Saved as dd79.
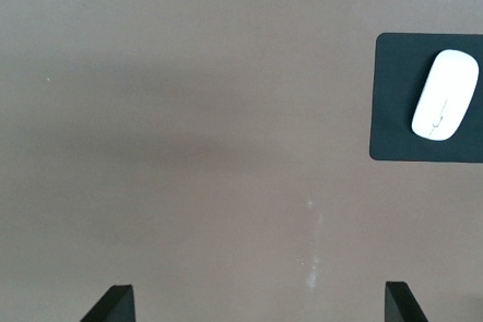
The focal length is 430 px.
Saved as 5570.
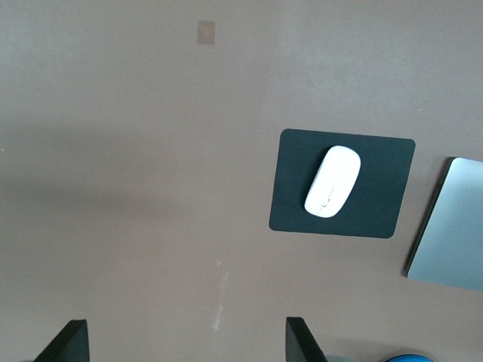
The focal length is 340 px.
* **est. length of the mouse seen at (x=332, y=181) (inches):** 4.3
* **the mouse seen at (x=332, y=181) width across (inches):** 2.3
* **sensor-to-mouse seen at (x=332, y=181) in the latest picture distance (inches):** 19.5
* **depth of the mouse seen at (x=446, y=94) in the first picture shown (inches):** 19.8
